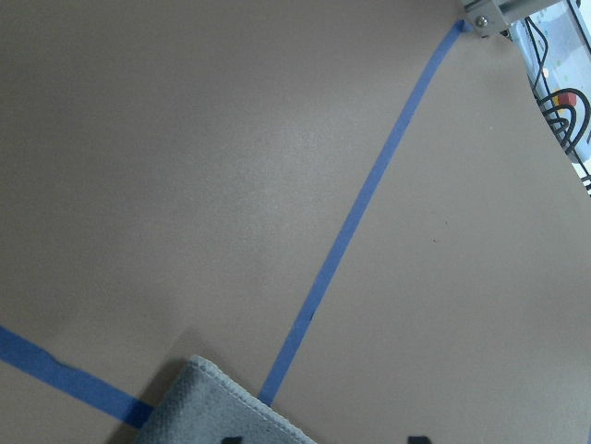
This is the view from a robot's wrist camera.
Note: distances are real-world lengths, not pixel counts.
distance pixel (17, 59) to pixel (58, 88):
0.017 m
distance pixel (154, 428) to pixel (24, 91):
0.151 m
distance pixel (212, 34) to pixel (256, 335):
0.157 m
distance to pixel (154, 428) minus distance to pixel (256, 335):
-0.034 m
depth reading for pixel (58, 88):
0.177 m
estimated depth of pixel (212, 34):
0.220 m
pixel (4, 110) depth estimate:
0.166 m
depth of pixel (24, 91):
0.170 m
